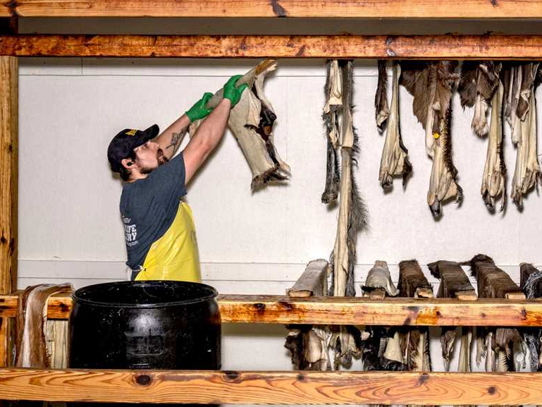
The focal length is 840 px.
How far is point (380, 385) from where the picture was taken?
274 cm

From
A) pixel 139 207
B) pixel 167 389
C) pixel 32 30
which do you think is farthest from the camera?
pixel 32 30

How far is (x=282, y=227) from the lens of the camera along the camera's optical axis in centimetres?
545

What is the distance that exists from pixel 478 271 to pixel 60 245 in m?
2.69

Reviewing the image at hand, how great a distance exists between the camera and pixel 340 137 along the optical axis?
4.74 m

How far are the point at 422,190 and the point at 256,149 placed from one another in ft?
3.88

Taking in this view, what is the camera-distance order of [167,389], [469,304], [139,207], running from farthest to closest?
[139,207] > [469,304] > [167,389]

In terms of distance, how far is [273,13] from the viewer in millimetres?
3337

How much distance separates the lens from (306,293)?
4.10 m

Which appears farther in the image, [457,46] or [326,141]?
[326,141]

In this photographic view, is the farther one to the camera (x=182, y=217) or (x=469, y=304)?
(x=182, y=217)

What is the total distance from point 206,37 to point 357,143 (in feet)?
4.22

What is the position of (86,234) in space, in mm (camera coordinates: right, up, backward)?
(-1201, -204, -5577)

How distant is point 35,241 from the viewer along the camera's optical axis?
5619mm

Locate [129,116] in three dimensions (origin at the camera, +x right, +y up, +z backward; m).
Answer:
(-0.91, 0.56, -5.50)

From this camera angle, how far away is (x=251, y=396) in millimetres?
2782

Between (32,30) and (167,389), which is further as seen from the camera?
(32,30)

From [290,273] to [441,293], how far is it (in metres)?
1.07

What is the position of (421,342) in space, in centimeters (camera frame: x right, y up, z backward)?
(83, -76, -458)

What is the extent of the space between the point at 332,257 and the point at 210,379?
7.50 ft

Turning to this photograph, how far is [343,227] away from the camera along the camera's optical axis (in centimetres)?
477

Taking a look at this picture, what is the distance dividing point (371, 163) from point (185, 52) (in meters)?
1.64

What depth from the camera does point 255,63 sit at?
530 centimetres
